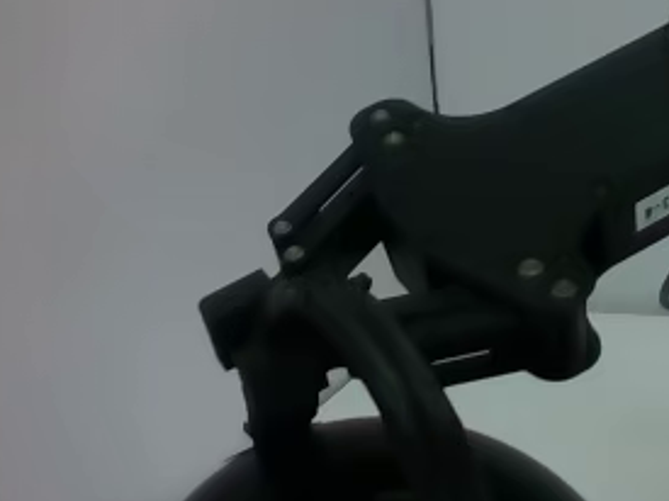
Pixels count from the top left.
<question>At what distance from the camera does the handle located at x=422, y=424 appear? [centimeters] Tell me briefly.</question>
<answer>Its depth is about 28.3 cm.</answer>
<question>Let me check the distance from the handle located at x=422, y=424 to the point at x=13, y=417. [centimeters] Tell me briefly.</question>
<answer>That's roughly 31.6 cm.</answer>
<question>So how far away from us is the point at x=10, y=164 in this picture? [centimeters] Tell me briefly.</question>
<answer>The point at x=10, y=164 sits about 55.8 cm away.</answer>
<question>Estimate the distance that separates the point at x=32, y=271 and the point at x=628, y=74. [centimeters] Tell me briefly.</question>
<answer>Somewhere around 29.2 cm.</answer>
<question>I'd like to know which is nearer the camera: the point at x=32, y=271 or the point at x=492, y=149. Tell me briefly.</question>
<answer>Should be the point at x=492, y=149.</answer>
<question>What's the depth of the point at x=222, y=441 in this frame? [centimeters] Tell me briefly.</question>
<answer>It's roughly 69.2 cm from the lens.</answer>
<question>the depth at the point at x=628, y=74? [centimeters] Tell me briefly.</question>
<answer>The point at x=628, y=74 sits about 34.8 cm away.</answer>
